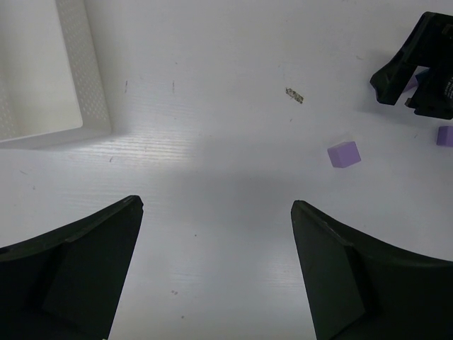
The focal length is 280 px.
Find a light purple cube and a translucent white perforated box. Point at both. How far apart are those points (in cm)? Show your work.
Light purple cube: pixel (343, 155), depth ≈ 38.7 cm
Translucent white perforated box: pixel (52, 100), depth ≈ 37.1 cm
Difference across the image ≈ 40.4 cm
Depth difference = 38.7 - 37.1 = 1.6 cm
Total distance = √(difference across the image² + depth difference²) = √(40.4² + 1.6²) = 40.4 cm
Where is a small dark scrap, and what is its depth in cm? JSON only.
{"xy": [290, 91], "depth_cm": 40.5}
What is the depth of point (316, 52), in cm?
40.5
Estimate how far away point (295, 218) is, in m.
0.142
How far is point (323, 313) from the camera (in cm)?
10.0
